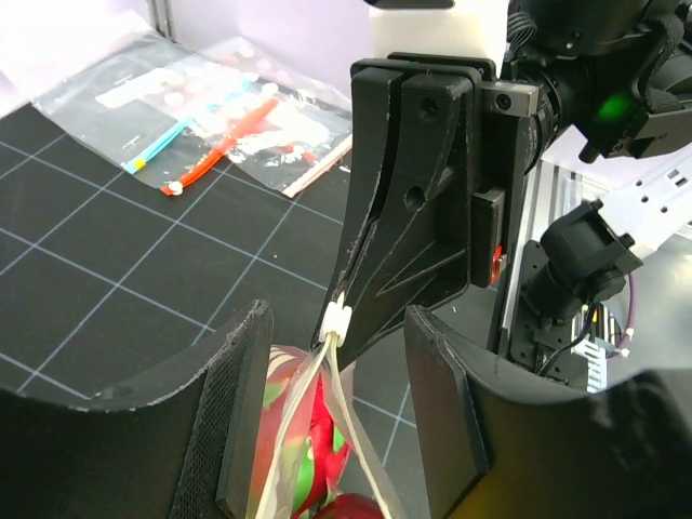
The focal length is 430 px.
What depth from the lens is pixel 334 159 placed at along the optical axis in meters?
0.630

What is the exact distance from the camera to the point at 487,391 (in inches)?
2.78

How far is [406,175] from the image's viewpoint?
6.31 inches

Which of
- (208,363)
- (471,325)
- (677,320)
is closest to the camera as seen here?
(208,363)

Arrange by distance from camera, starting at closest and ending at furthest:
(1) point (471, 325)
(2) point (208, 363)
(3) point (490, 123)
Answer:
(2) point (208, 363) < (3) point (490, 123) < (1) point (471, 325)

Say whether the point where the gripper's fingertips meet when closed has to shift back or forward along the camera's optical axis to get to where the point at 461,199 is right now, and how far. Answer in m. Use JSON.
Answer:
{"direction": "forward", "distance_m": 0.022}

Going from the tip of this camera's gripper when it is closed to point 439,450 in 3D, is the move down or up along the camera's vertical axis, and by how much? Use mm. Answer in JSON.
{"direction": "down", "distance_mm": 26}

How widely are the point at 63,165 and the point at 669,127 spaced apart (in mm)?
620

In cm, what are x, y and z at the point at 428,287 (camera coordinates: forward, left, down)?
(20.0, -3.8, 1.2)

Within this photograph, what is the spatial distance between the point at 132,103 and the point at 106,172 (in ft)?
0.445

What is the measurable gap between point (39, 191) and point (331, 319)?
0.504 metres

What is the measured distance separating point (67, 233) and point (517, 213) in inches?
19.22

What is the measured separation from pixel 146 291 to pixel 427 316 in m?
0.402

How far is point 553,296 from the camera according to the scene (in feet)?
1.576

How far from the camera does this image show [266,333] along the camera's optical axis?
140 millimetres

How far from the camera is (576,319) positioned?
524mm

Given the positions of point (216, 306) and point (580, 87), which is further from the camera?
point (216, 306)

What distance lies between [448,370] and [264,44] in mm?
802

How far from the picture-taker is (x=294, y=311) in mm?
469

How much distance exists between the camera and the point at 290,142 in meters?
0.632

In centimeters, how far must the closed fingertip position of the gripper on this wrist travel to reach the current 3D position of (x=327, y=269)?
36.2

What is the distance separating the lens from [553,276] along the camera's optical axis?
0.474 meters

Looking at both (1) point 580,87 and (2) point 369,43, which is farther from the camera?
(2) point 369,43

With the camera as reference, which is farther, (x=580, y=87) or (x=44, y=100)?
(x=44, y=100)

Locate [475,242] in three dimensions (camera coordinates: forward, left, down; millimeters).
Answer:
(186, -56, -8)

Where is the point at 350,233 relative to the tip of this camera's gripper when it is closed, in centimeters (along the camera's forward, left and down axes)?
(2.9, -0.5, -3.0)

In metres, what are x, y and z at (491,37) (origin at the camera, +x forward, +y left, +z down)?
(0.149, -0.051, -0.080)
